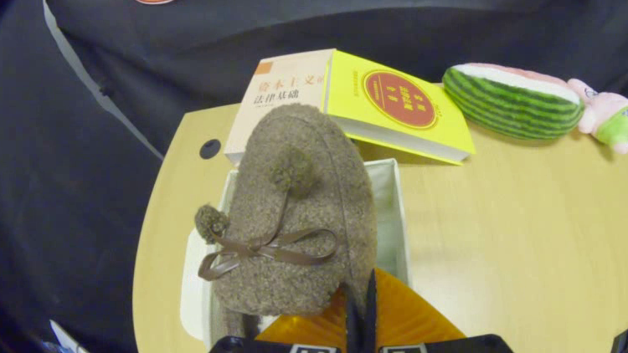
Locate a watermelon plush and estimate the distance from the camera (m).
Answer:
[513, 100], 0.329 m

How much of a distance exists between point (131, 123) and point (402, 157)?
2.885ft

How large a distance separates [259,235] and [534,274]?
411 mm

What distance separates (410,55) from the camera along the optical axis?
554mm

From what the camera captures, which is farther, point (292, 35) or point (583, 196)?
point (292, 35)

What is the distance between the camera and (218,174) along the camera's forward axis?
20.14 inches

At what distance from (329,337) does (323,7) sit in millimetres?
610

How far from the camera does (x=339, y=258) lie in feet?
0.377

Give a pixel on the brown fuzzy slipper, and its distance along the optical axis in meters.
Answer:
(297, 220), 0.117 meters

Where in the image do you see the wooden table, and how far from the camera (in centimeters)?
(535, 252), 29.6 centimeters

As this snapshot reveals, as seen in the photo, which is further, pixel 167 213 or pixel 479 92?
pixel 167 213

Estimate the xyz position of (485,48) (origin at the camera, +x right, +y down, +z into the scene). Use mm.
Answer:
(414, -370, 496)

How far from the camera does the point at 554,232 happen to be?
0.301 metres

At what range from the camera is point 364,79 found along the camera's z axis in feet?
1.281

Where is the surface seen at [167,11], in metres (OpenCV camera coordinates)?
(-0.379, -0.433, 0.443)

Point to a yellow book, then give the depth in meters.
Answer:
(393,107), 0.374 meters

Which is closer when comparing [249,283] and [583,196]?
[249,283]

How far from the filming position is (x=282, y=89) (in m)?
0.437

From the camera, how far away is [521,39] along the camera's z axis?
0.443 meters

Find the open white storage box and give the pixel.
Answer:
(393, 210)

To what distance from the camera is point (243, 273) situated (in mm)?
105
